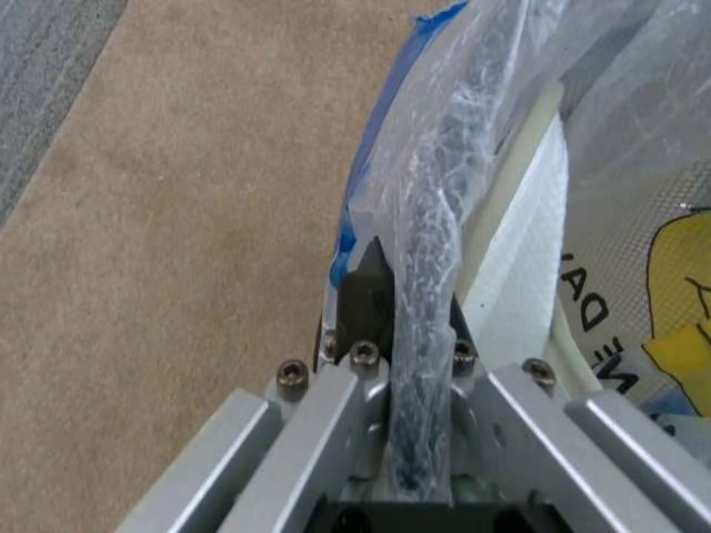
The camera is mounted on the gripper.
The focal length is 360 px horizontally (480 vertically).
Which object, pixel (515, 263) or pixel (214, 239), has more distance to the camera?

pixel (214, 239)

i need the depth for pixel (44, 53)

~21.2 inches

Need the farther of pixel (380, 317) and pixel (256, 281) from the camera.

pixel (256, 281)

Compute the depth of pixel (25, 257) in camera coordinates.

~16.9 inches

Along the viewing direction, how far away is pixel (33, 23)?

~21.9 inches

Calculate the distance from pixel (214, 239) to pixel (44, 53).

~14.7 inches

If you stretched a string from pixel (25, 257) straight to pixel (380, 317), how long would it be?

~20.4 inches

